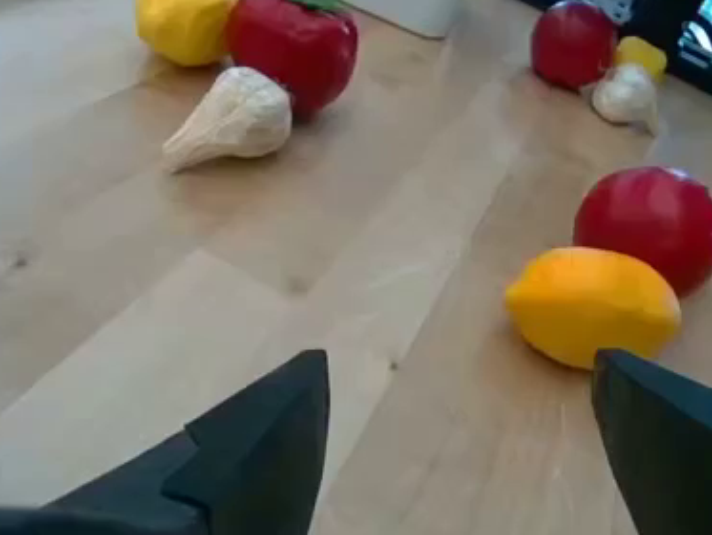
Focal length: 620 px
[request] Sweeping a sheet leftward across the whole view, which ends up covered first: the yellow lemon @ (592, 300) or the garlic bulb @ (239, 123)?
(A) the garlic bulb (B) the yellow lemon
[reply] B
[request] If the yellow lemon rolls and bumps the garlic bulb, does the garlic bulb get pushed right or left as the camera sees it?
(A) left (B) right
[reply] A
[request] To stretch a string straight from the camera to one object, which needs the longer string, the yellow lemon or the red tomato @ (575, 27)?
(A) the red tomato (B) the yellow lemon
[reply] A
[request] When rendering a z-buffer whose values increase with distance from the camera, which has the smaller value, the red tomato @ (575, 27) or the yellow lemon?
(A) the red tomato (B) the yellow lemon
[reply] B
